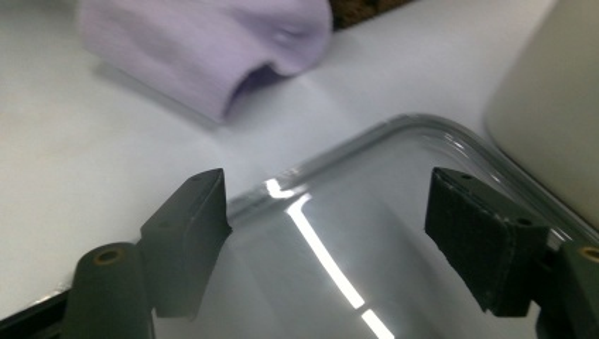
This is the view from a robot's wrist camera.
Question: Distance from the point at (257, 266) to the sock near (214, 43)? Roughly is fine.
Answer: 9 cm

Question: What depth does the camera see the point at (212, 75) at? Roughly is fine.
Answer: 13 cm

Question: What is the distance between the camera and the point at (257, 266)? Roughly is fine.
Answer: 11 cm

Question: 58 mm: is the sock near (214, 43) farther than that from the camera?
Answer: Yes

